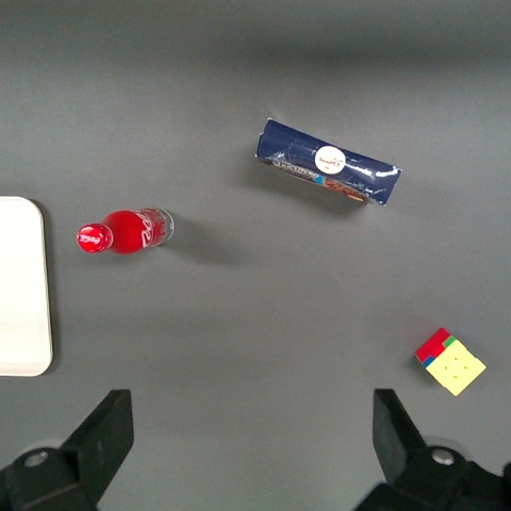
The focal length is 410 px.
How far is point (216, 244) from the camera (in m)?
0.58
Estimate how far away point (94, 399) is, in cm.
61.8
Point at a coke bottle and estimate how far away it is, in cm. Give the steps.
Location: (128, 231)
Opposite edges: (123, 210), (126, 253)
Apparent size = sqrt((126 - 123)^2 + (253 - 210)^2) = 43 px
Physical size: about 5.1 cm
Depth = focal length * physical size / apparent size = 410 * 5.1 / 43 = 48.6 cm
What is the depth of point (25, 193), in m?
0.58
